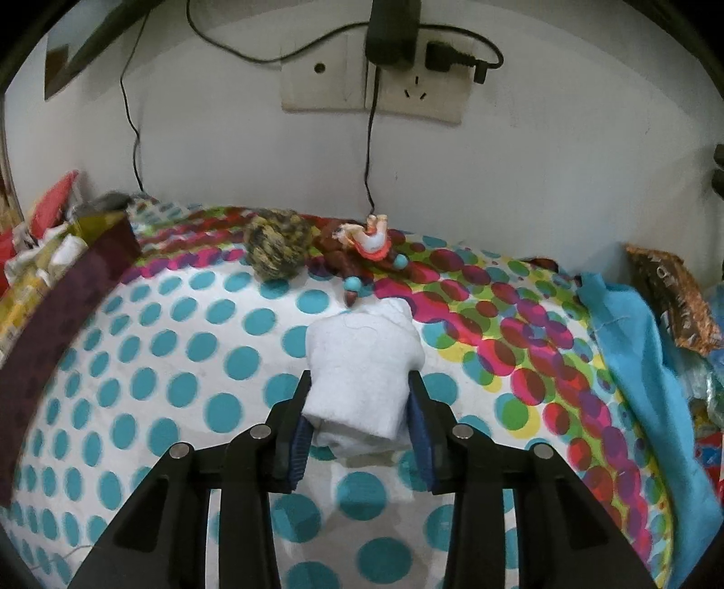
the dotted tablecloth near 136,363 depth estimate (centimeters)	14.4
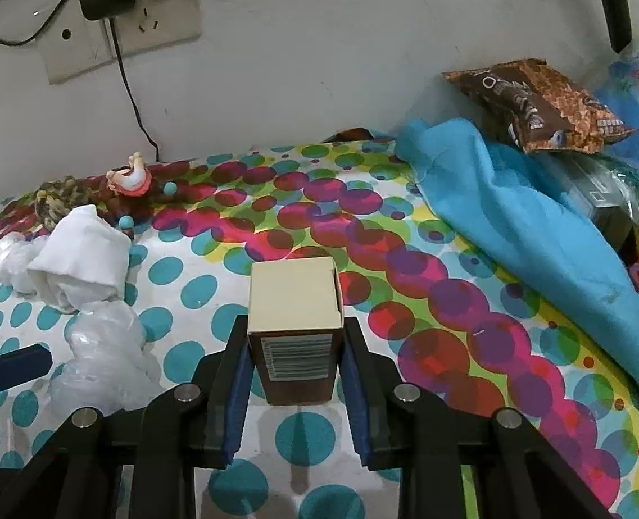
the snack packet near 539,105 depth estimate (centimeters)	18.9
